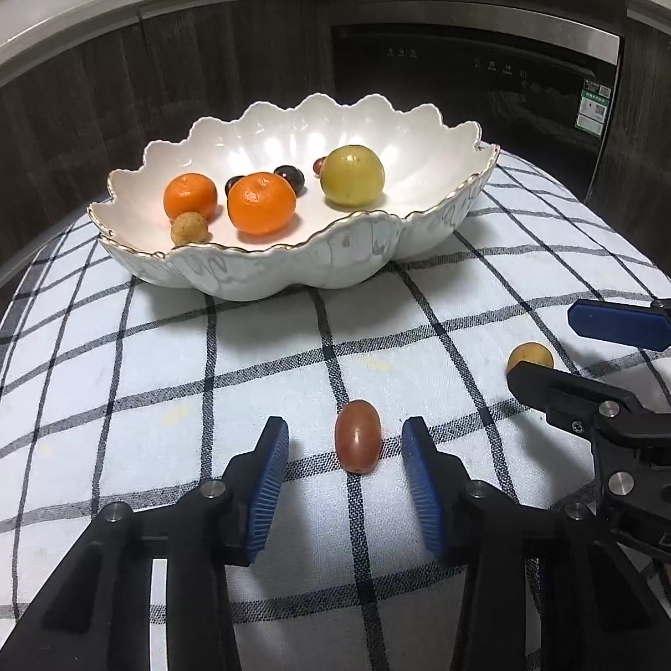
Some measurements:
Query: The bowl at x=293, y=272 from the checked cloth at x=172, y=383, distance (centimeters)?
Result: Roughly 8.6 cm in a straight line.
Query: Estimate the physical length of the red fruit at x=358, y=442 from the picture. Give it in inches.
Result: About 1.2 in, I think.
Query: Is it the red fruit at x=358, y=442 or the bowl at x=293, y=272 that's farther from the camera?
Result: My answer is the bowl.
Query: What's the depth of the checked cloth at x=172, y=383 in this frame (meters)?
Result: About 0.158 m.
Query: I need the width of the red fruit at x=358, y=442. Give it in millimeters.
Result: 18 mm or so.
